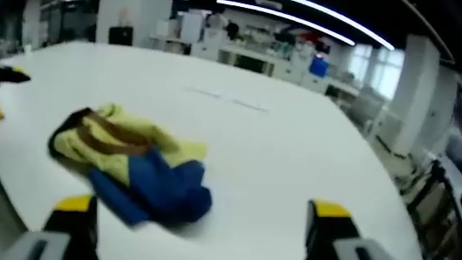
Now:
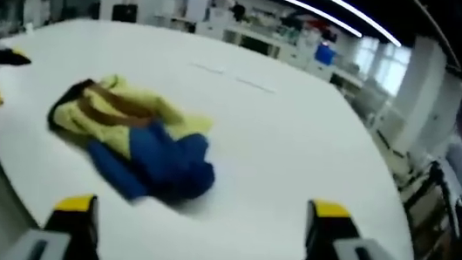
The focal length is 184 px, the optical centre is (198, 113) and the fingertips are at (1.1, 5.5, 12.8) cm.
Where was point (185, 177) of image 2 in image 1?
[183, 204]
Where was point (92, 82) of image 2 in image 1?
[90, 111]
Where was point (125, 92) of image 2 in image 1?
[122, 121]
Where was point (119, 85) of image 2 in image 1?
[116, 114]
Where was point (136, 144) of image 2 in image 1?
[134, 172]
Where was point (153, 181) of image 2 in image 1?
[153, 207]
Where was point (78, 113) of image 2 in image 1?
[78, 142]
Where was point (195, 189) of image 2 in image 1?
[193, 215]
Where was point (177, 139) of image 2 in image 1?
[174, 167]
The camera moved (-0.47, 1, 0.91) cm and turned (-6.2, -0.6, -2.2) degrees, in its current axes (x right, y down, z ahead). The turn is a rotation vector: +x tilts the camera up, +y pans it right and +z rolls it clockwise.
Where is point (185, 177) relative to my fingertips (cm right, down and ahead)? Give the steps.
Match in image 1: (183, 204)
Lens distortion: small
Without the rotation = (183, 204) rotated by (6.2, 0.6, 2.2) degrees = (183, 180)
Shift in y = 180 - 177 = 3 px, too small to triangulate
Estimated depth: about 18.3 cm
Right of the camera: about -1.4 cm
Down from the camera: about 6.6 cm
From the fingertips = (right, down, depth) - fingertips = (-1.4, 6.6, 18.3) - (1.1, 5.5, 12.8) = (-2.5, 1.1, 5.5) cm
Between the fingers? no
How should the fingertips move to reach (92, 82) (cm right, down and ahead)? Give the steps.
Match in image 1: (90, 111)
Lens distortion: too large to triangulate
Estimated depth: about 26.5 cm
Right of the camera: about -17.6 cm
Down from the camera: about -5.2 cm
From the fingertips = (right, down, depth) - fingertips = (-17.6, -5.2, 26.5) - (1.1, 5.5, 12.8) = (-18.7, -10.7, 13.7) cm
Between the fingers? no
